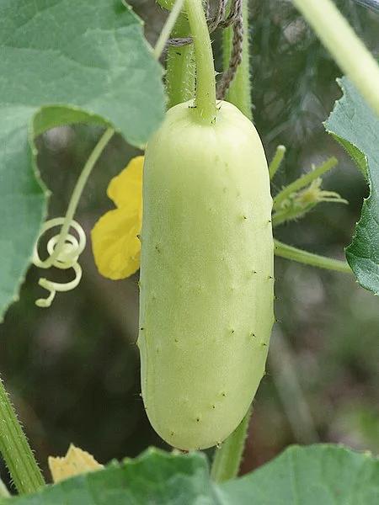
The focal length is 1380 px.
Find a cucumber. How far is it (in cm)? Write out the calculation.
Position in the image: (203, 276)
Edges: (198, 448), (221, 102)
Size in pixels = √((221 - 198)² + (448 - 102)²) = 347 px
Real size ≈ 10.5 cm
Depth = focal length · real size / size in pixels = 1380 · 10.5 / 347 = 41.8 cm
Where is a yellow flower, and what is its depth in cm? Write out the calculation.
Position in the image: (120, 225)
Edges: (111, 278), (134, 157)
Size in pixels = √((134 - 111)² + (278 - 157)²) = 123 px
Real size ≈ 4.6 cm
Depth = focal length · real size / size in pixels = 1380 · 4.6 / 123 = 51.6 cm
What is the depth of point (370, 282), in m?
0.453
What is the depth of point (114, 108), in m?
0.368
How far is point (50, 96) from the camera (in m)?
0.385
